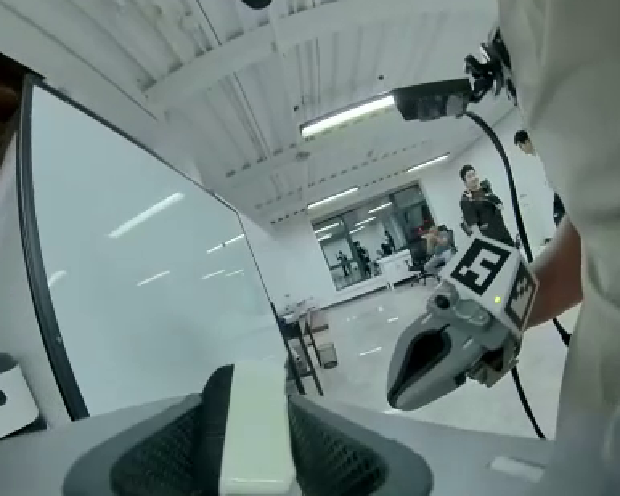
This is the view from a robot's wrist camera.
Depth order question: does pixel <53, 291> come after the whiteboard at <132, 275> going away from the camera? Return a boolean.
False

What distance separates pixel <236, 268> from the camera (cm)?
Close to 95.8 centimetres.

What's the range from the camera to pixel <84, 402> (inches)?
Approximately 6.2 inches.

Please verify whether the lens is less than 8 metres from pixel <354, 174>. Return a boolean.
True

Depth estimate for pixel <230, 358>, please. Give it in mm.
Looks like 582 millimetres.

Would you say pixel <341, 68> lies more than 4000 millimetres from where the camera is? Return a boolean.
False

